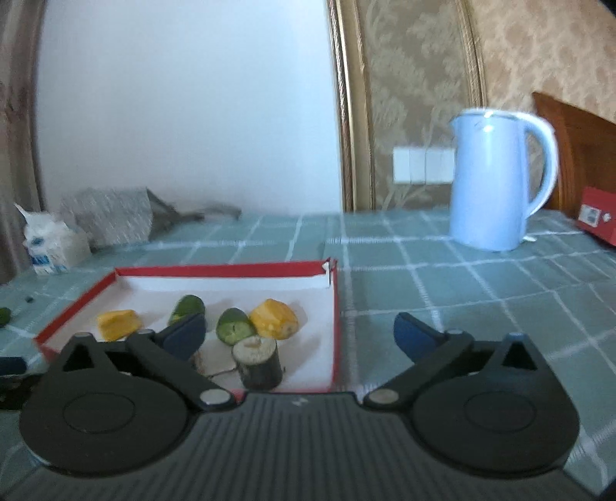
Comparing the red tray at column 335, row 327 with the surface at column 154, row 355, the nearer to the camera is the surface at column 154, row 355.
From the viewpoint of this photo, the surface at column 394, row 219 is 579 millimeters away.
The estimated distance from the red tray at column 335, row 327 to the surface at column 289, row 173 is 622 millimeters.
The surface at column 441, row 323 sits 256 millimeters from the camera.
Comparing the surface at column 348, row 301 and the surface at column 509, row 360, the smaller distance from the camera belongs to the surface at column 509, row 360.
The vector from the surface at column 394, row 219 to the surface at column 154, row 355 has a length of 569 millimeters.
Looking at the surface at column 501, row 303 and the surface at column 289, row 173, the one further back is the surface at column 289, row 173.
